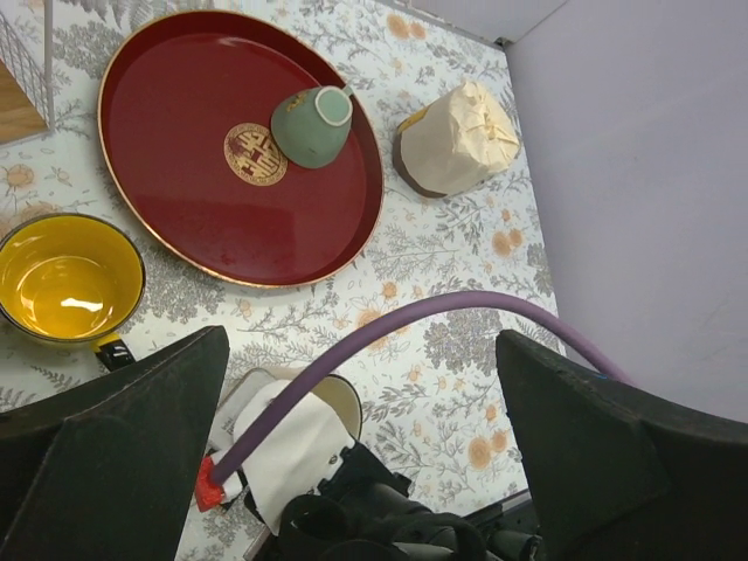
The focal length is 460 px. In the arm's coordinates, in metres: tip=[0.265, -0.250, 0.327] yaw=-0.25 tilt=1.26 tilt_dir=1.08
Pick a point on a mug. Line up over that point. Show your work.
Mug: pixel (310, 125)
Spot straight below the gripper: (340, 345)
Gap right in the picture ≈ 0.106 m, ignoring height (the point only appears left of the landing spot because of the viewpoint)
Gap up in the picture ≈ 0.272 m
Picture right, in the arm's axes = (cos(yaw), sin(yaw)) = (cos(-0.25), sin(-0.25)) = (0.969, -0.247)
Picture up, in the arm's axes = (-sin(yaw), cos(yaw)) = (0.247, 0.969)
Move = gap right × picture right + gap up × picture up = 0.106 × (0.969, -0.247) + 0.272 × (0.247, 0.969) = (0.170, 0.237) m
New position = tip + move = (0.265, -0.250) + (0.170, 0.237) = (0.435, -0.013) m
Length of the move = √(0.170² + 0.237²) = 0.292 m
Lined up already (within 0.02 m)? 0.292 ≥ 0.02, so no
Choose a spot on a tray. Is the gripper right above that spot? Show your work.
Tray: pixel (193, 87)
Spot straight below the gripper: (340, 345)
Gap right in the picture ≈ -0.003 m
Gap up in the picture ≈ 0.302 m
Picture right, in the arm's axes = (cos(yaw), sin(yaw)) = (cos(-0.25), sin(-0.25)) = (0.969, -0.247)
Picture up, in the arm's axes = (-sin(yaw), cos(yaw)) = (0.247, 0.969)
Move = gap right × picture right + gap up × picture up = -0.003 × (0.969, -0.247) + 0.302 × (0.247, 0.969) = (0.072, 0.293) m
New position = tip + move = (0.265, -0.250) + (0.072, 0.293) = (0.337, 0.043) m
Length of the move = √(0.072² + 0.293²) = 0.302 m
Lined up (within 0.02 m)? 0.302 ≥ 0.02, so no
